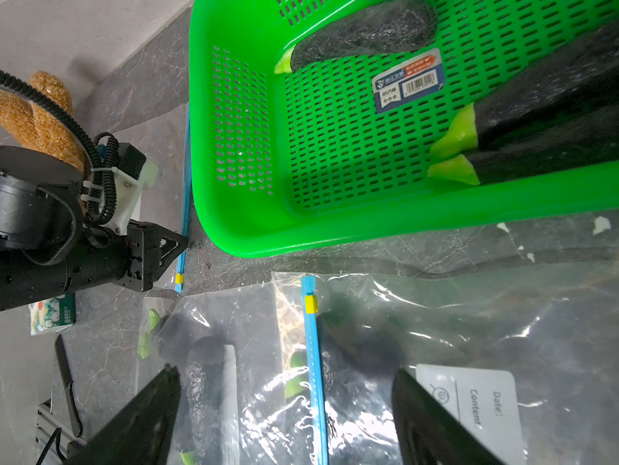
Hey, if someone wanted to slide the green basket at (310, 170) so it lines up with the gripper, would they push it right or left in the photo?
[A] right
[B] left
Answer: B
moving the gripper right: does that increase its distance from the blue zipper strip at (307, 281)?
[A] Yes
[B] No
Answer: B
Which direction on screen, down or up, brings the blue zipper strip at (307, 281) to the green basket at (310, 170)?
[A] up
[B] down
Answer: A
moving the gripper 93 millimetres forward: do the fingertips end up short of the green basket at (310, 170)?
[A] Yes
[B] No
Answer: A
